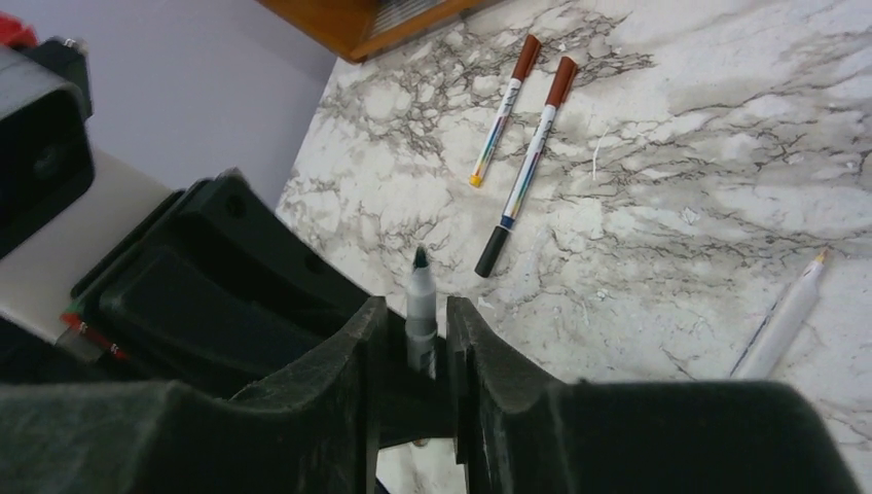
Claim one: the white pen at (779, 328) sits left of the black cap at (488, 257). Claim two: the white pen at (779, 328) sits right of the black cap at (488, 257). Which claim is false, the second claim or the first claim?
the first claim
As a shutter curtain closes across the frame starting from the left, which is hidden last, the white pen at (779, 328) or the black cap at (488, 257)?
the white pen
